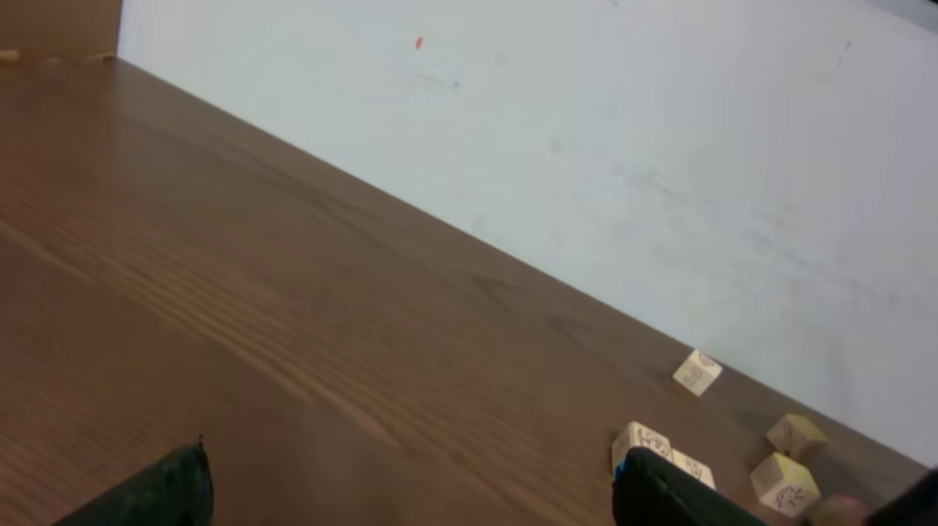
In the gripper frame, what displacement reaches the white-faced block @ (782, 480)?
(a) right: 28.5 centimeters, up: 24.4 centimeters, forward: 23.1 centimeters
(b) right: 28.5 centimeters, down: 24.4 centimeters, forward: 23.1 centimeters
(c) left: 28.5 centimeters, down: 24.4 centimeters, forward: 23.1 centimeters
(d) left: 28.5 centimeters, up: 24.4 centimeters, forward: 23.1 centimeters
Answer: b
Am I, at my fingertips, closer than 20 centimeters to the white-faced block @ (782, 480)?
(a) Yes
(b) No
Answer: b
